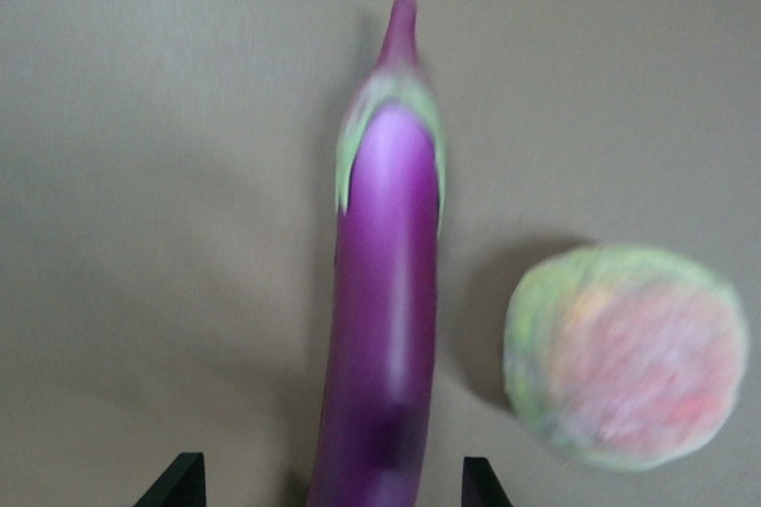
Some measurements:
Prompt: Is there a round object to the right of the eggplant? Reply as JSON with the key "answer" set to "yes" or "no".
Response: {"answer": "yes"}

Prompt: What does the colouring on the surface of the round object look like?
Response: Mottled pink patch with a green rim

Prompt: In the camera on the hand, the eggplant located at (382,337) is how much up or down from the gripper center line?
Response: For the arm to point straight at the eggplant located at (382,337), its up/down shift in the gripper's own frame is 5.4 centimeters up.

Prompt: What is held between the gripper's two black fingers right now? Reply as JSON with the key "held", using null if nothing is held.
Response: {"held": null}

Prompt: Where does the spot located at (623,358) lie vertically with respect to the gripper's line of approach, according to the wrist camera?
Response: Viewed through the wrist-mounted camera, the spot located at (623,358) is displaced vertically from the gripper's boresight by 4.9 centimeters up.

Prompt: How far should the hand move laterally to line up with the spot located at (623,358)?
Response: Relative to the jaws, the side-to-side position of the spot located at (623,358) is 8.4 centimeters right.

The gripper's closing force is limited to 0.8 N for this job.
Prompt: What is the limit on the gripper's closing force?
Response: 0.8 N

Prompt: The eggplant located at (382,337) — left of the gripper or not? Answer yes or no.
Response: no

